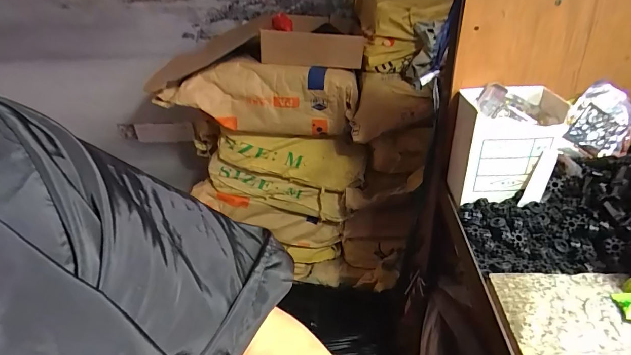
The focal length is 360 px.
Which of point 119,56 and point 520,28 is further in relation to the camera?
point 119,56

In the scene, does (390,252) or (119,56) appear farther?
(119,56)

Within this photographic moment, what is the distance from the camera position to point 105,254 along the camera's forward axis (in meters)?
0.182

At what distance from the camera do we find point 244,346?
253mm

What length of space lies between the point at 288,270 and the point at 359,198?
779 millimetres

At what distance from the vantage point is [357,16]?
1.291 metres

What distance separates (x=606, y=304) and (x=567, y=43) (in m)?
0.338

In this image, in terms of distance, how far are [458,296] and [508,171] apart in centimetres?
38.7

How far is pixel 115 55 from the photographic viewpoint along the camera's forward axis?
1.649 meters

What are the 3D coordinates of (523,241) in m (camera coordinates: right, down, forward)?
(0.261, 0.080, 0.431)

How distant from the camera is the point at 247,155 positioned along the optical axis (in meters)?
1.102

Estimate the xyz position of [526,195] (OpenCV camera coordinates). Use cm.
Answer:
(29.5, 2.5, 48.2)

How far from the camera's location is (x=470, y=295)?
742 mm

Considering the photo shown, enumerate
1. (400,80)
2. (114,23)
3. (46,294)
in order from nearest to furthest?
(46,294), (400,80), (114,23)

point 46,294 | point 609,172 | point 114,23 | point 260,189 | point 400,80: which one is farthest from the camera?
point 114,23

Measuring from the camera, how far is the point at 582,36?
45.8cm

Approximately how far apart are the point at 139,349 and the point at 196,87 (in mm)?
924

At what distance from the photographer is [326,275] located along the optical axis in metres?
1.343

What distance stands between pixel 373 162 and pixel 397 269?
15.73 inches

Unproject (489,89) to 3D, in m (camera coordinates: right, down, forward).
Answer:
(0.244, -0.124, 0.490)

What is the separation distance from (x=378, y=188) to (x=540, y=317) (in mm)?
766

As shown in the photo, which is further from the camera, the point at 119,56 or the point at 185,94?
the point at 119,56

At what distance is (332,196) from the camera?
1134 millimetres
